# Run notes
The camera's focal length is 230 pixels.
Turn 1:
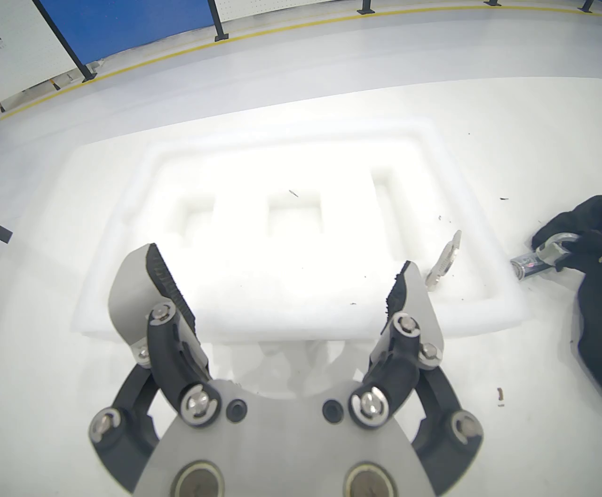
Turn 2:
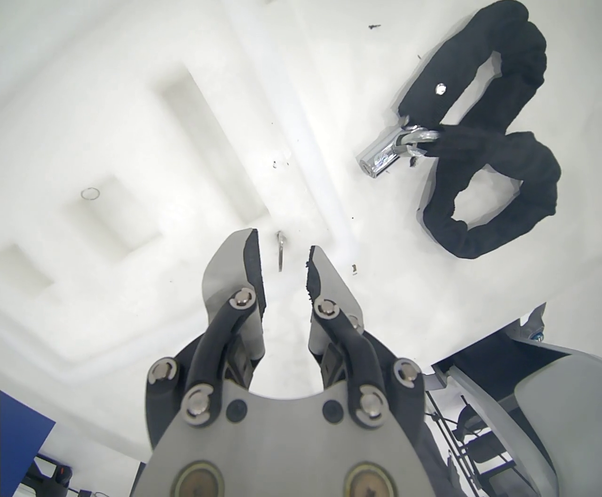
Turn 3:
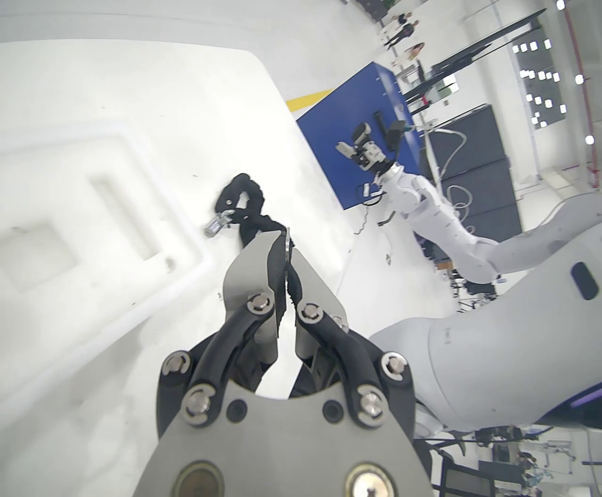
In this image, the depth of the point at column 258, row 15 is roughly 71.4 in.
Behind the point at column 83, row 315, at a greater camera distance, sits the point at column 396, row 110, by 21.5 in.
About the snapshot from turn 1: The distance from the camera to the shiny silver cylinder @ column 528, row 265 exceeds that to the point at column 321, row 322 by 0.9 in.
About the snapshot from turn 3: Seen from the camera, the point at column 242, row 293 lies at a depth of 4.0 in.
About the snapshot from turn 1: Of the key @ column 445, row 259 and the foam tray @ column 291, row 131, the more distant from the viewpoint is the foam tray.
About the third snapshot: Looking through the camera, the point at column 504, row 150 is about 110.2 in away.
